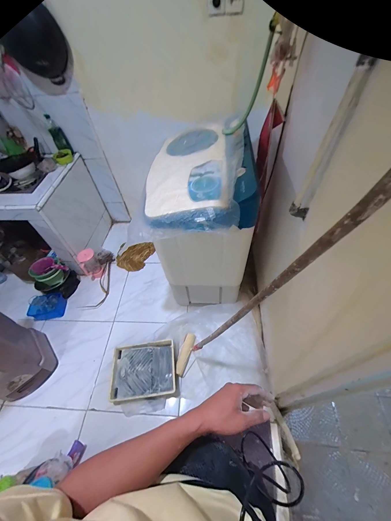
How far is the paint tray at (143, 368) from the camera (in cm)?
124.6
